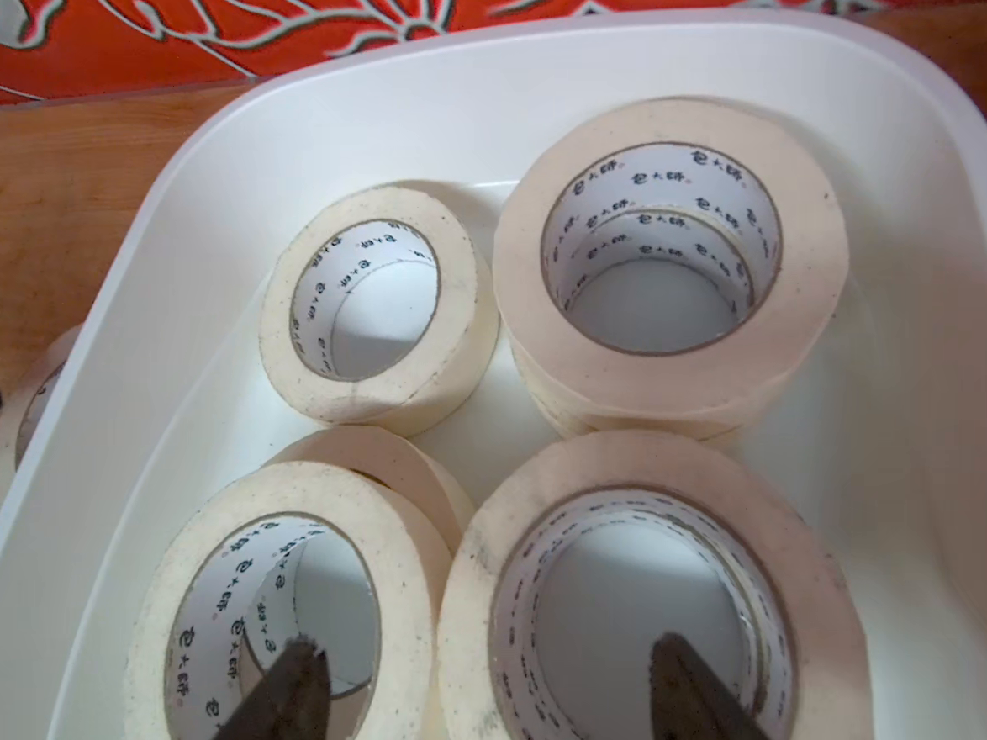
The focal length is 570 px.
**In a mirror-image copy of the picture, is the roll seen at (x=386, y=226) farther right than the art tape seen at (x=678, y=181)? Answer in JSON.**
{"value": "yes"}

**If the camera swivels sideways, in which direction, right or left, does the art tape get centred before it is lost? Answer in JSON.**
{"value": "right"}

